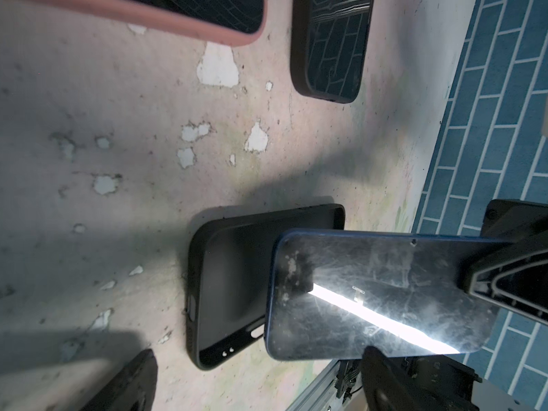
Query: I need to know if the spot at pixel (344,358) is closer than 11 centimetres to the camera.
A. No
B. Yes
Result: A.
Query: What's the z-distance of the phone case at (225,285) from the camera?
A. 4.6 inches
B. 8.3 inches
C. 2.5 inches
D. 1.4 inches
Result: A.
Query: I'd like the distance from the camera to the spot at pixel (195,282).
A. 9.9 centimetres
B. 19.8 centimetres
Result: A.
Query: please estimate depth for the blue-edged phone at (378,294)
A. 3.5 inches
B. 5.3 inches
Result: B.
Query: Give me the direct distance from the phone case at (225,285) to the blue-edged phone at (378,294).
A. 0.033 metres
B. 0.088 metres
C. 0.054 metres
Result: B.
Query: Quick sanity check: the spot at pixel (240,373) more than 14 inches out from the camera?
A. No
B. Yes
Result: A.
